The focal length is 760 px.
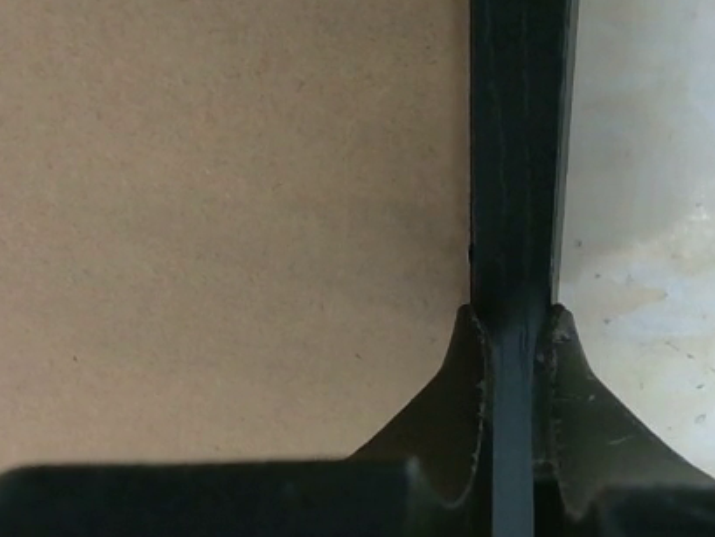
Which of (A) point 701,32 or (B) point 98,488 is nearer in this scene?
(B) point 98,488

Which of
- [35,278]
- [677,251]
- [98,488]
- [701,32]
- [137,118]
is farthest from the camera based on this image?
[35,278]

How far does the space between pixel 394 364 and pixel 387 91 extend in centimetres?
6.9

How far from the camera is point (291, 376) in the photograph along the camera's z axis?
0.639ft

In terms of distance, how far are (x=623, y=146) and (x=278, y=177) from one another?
70mm

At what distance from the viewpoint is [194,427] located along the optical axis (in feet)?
0.721

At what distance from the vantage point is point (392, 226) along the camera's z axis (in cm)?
15.7

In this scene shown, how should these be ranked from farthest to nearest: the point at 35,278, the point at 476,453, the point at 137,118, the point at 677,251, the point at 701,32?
the point at 35,278 → the point at 137,118 → the point at 677,251 → the point at 701,32 → the point at 476,453

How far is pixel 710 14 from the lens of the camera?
11.2 centimetres

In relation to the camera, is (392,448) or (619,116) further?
(619,116)

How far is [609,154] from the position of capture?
13.1 centimetres

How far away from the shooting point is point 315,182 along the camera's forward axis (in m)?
0.158

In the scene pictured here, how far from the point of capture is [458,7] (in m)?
0.125

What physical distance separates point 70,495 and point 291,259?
0.135m

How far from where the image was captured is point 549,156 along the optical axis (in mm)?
130

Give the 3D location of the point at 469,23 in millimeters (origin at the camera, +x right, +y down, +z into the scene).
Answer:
(19, -41, 125)

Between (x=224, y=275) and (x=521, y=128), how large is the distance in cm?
8.3

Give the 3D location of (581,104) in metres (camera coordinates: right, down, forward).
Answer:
(0.039, -0.029, 0.128)

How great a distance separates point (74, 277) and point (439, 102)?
0.107 metres

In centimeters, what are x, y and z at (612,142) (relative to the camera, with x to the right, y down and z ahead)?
(4.6, -2.3, 13.0)

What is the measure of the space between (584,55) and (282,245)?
0.079 metres

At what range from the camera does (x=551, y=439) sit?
8.4cm
